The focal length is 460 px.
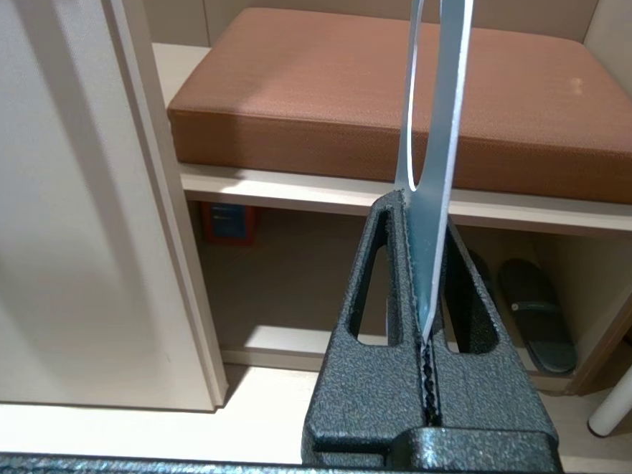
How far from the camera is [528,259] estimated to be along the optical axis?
992 millimetres

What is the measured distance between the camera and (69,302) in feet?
2.152

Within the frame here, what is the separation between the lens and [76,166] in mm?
503

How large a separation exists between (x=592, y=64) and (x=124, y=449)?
1.025 metres

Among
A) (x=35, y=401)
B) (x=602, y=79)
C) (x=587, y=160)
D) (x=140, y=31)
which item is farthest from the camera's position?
(x=35, y=401)

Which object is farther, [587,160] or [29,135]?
[587,160]

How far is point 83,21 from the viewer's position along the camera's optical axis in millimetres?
402

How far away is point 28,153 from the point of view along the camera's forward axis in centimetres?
49.8

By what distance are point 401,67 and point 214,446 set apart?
0.692m

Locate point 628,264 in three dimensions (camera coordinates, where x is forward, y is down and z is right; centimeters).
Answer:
(65.5, 4.1, 47.3)

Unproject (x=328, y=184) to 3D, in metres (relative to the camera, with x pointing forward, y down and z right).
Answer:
(0.639, -0.072, 0.019)

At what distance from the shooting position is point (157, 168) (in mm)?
505

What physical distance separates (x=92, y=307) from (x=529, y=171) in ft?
2.031

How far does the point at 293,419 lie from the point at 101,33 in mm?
663

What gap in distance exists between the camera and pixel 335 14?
0.892 m

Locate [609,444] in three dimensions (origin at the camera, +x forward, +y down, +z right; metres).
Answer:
(0.782, 0.375, 0.527)

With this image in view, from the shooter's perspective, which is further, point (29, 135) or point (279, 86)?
point (279, 86)

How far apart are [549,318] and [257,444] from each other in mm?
581

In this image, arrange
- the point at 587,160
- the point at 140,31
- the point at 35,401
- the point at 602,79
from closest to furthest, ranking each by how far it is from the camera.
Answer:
the point at 140,31 < the point at 587,160 < the point at 602,79 < the point at 35,401

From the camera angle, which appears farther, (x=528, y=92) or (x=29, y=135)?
(x=528, y=92)

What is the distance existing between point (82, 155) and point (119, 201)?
6.0 centimetres

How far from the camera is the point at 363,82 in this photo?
2.182 feet

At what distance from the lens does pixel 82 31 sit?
408 millimetres
